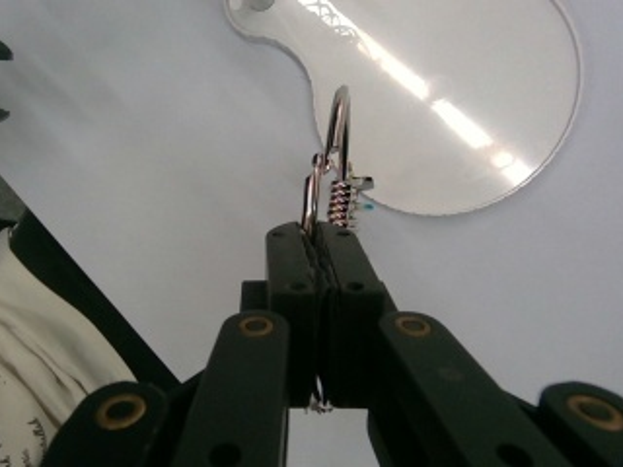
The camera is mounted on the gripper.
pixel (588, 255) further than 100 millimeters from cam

Yes.

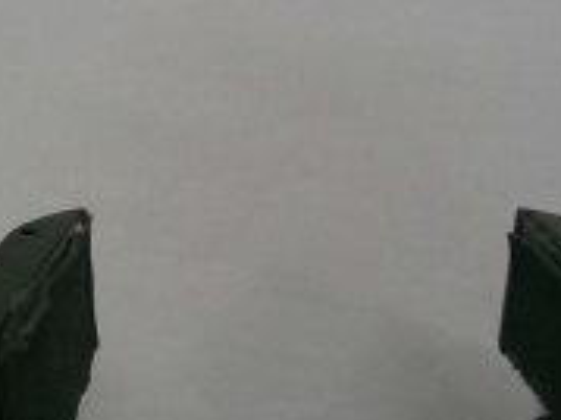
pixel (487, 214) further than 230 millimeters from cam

No.

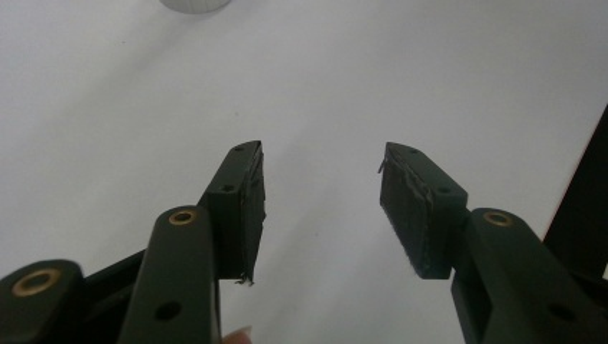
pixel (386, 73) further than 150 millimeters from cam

Yes.

